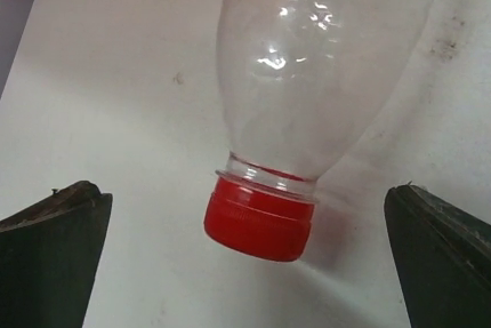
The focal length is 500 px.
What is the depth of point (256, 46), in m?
0.15
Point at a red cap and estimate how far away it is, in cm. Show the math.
Pixel: (255, 221)
Edge pixels: (208, 205), (308, 237)
Span in the image = √((308 − 208)² + (237 − 205)²) = 105 px
Physical span ≈ 3.1 cm
Depth = focal length × physical span ÷ span in the image = 500 × 3.1 ÷ 105 = 14.8 cm
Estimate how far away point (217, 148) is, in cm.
21.6
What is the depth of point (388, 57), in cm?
14.6
